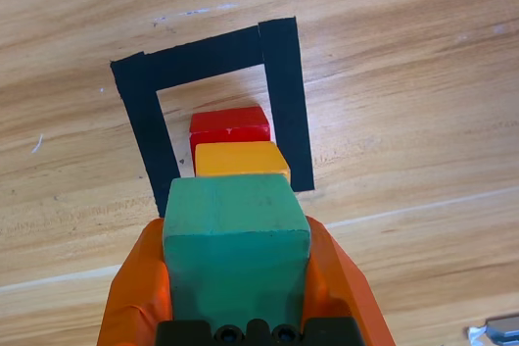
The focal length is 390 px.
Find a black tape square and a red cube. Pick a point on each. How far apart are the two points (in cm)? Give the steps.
Black tape square: pixel (282, 88), depth ~ 21.8 cm
Red cube: pixel (228, 123), depth ~ 19.5 cm
Offset across the image ~ 4.1 cm
Depth offset = 21.8 - 19.5 = 2.3 cm
Distance = sqrt(offset across the image**2 + depth offset**2) = sqrt(4.1**2 + 2.3**2) = 4.7 cm
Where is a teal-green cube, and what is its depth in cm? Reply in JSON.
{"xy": [235, 240], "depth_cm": 11.1}
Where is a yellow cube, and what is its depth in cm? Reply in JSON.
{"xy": [240, 158], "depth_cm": 16.2}
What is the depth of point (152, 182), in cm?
24.5
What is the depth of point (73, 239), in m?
0.265
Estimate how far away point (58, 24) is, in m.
0.203
